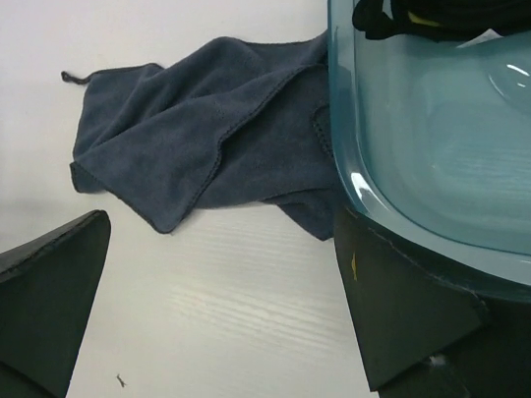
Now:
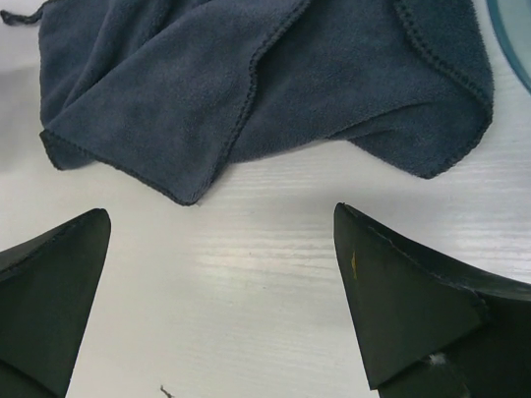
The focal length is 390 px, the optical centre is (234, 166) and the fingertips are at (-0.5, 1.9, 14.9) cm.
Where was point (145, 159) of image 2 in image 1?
[139, 195]
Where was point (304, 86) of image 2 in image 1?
[250, 164]
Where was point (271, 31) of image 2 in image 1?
[233, 125]
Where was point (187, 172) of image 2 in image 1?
[166, 209]
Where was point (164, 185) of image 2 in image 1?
[149, 216]
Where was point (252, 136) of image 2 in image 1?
[214, 191]
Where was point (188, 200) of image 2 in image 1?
[164, 229]
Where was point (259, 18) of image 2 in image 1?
[226, 115]
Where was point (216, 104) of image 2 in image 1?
[194, 165]
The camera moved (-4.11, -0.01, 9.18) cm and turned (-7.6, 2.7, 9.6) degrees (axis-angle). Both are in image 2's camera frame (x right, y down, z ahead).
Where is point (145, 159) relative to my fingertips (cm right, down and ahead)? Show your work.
Same point in image 1: (139, 195)
Lens distortion: small
With the camera's turn undone = (139, 195) rotated by (7.6, -2.7, -9.6) degrees = (122, 161)
Parallax in x = 122 - 145 = -23 px
Pixels from centre = 122 - 234 = -112 px
Depth = (focal length * move right - pixels from centre * move ahead) / parallax = (390 * (-4.11) - (-112) * 9.18) / (-23) = (-1602.9 - (-1028.16)) / (-23) = -574.74 / (-23) = 25.0 cm
Right of the camera = (x - centre x) * depth / focal length = (145 - 234) * 25.0 / 390 = -5.7 cm
Down from the camera = (y - centre y) * depth / focal length = (159 - 166) * 25.0 / 390 = -0.4 cm
From the fingertips = (right, down, depth) - fingertips = (-5.7, -0.4, 25.0) - (-0.5, 1.9, 14.9) = (-5.2, -2.3, 10.1) cm
Between the fingers? no
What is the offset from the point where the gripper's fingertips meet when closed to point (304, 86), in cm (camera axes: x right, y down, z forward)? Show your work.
Same point in image 1: (250, 164)
Lens distortion: small
With the camera's turn undone = (250, 164) rotated by (7.6, -2.7, -9.6) degrees = (227, 111)
Parallax in x = 227 - 304 = -77 px
Pixels from centre = 227 - 234 = -7 px
Depth = (focal length * move right - pixels from centre * move ahead) / parallax = (390 * (-4.11) - (-7) * 9.18) / (-77) = (-1602.9 - (-64.26)) / (-77) = -1538.64 / (-77) = 20.0 cm
Right of the camera = (x - centre x) * depth / focal length = (304 - 234) * 20.0 / 390 = 3.6 cm
Down from the camera = (y - centre y) * depth / focal length = (86 - 166) * 20.0 / 390 = -4.1 cm
From the fingertips = (right, down, depth) - fingertips = (3.6, -4.1, 20.0) - (-0.5, 1.9, 14.9) = (4.1, -6.0, 5.1) cm
Between the fingers? no
